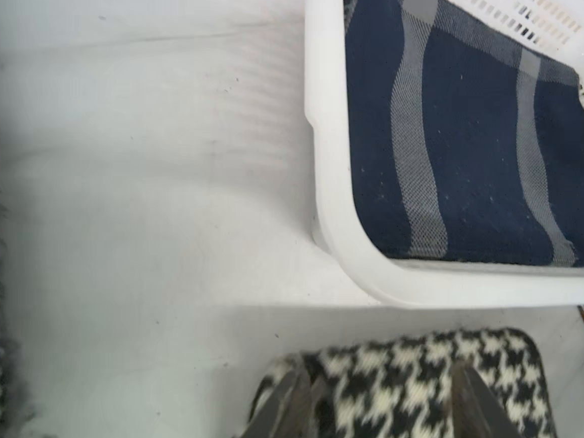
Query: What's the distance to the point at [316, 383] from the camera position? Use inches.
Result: 6.4 inches
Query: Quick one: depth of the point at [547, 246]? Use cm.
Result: 24.9 centimeters
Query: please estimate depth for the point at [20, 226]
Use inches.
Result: 6.9 inches
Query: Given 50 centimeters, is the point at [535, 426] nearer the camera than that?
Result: Yes
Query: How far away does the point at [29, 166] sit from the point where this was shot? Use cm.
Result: 18.1 centimeters
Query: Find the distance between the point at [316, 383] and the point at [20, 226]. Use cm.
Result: 14.4 centimeters
